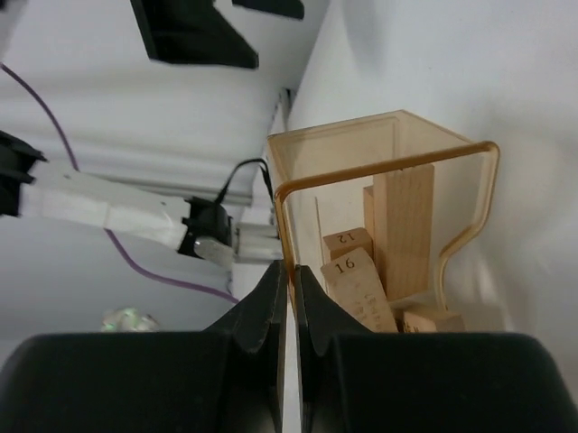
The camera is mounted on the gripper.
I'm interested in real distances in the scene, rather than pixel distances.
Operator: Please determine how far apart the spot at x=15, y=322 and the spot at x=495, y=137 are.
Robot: 60.9 in
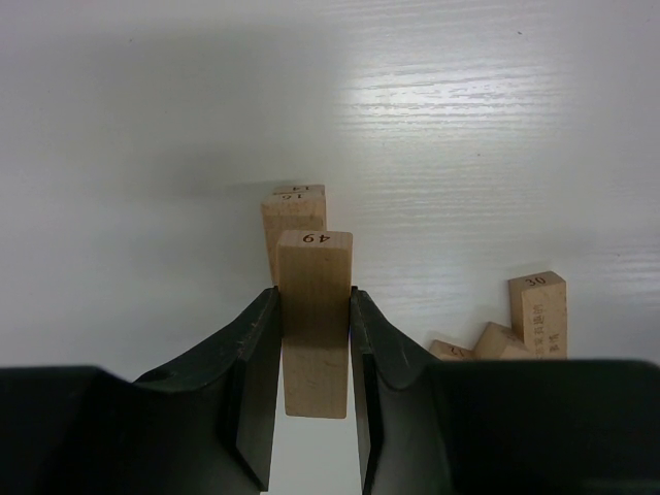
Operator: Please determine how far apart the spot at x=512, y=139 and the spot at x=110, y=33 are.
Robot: 7.5 in
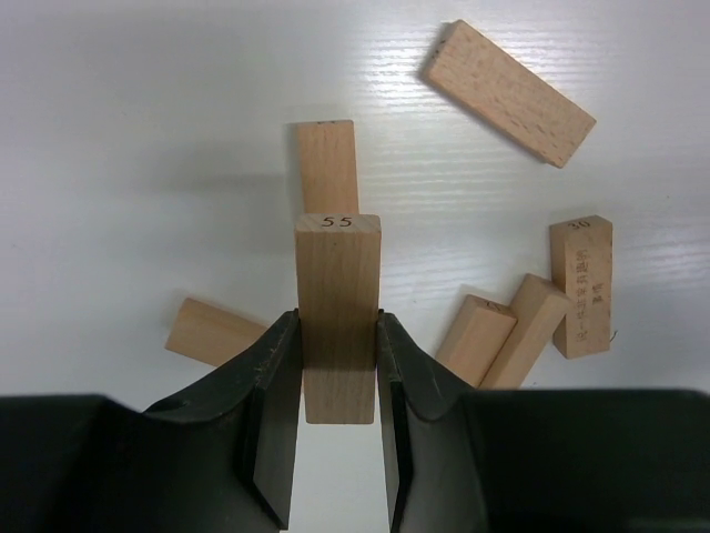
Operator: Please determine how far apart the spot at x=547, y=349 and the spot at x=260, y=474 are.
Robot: 8.5 in
